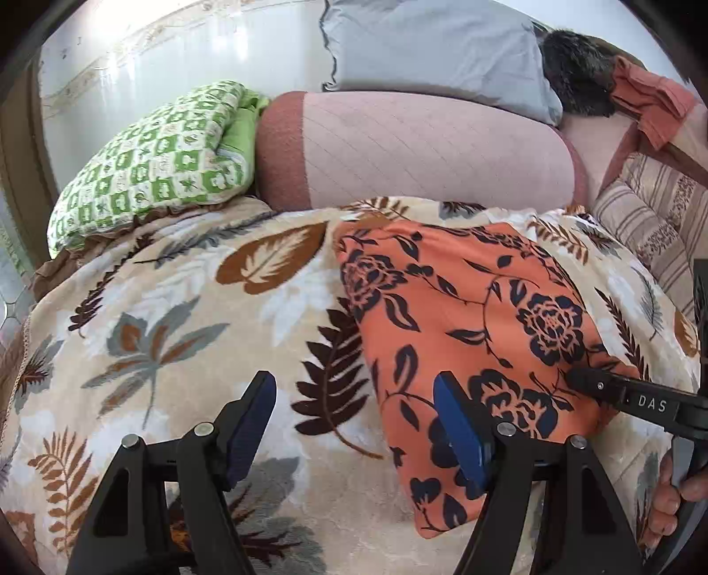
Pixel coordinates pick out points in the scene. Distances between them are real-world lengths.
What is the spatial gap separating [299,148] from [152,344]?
37.3 cm

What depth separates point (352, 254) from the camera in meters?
0.237

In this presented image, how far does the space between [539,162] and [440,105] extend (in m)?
0.249

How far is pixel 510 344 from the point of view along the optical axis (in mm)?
165

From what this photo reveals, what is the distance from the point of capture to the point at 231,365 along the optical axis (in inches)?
8.36

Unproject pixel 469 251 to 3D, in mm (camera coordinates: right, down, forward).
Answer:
(110, -50, 236)

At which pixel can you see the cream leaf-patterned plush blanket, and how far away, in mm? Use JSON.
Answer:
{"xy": [177, 319], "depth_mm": 247}

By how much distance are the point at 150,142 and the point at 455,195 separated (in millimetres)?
557

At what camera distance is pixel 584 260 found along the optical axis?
0.319 metres

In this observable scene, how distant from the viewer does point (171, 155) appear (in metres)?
0.298

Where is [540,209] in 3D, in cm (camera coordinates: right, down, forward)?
(42.1, -21.3, 47.6)

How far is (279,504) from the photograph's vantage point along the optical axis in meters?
0.136

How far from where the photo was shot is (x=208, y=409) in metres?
0.180

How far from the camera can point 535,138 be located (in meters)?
0.422

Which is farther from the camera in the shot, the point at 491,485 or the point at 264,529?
the point at 264,529

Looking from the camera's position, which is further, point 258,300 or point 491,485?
point 258,300

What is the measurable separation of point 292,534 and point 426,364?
0.138m

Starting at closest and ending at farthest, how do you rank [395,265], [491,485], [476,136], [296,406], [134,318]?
[491,485]
[296,406]
[395,265]
[134,318]
[476,136]
